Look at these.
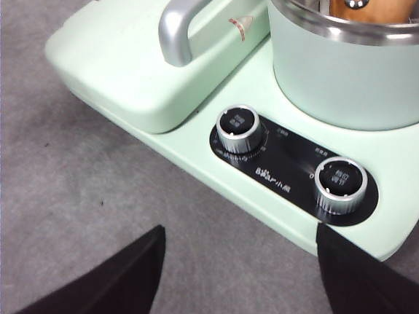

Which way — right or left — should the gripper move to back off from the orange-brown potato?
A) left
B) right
A) left
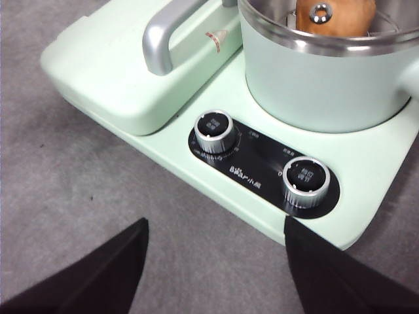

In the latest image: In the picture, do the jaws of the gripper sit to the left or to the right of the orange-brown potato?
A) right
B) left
B) left
